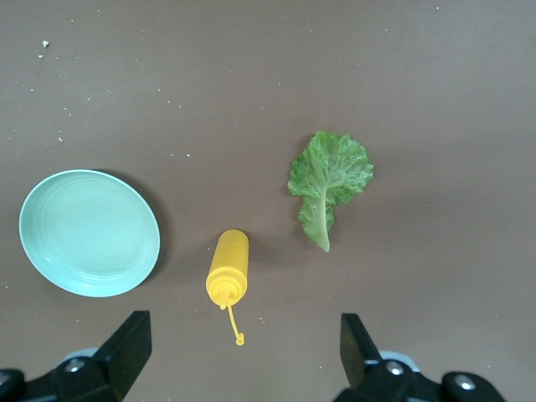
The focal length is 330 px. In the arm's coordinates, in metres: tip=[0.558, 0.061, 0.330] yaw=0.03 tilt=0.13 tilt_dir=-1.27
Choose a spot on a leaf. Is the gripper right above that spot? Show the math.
Leaf: pixel (329, 180)
Going straight down, the gripper lands at: (252, 189)
Gap right in the image ≈ 0.112 m
Gap up in the image ≈ 0.016 m
Image right, in the arm's axes = (cos(yaw), sin(yaw)) = (cos(0.03), sin(0.03)) = (1.000, 0.030)
Image up, in the arm's axes = (-sin(yaw), cos(yaw)) = (-0.030, 1.000)
Move = gap right · image right + gap up · image up = 0.112 · (1.000, 0.030) + 0.016 · (-0.030, 1.000) = (0.112, 0.019) m
Target = tip + move = (0.558, 0.061) + (0.112, 0.019) = (0.670, 0.080) m
Distance to move = √(0.112² + 0.019²) = 0.114 m
Lined up (within 0.02 m)? 0.114 ≥ 0.02, so no
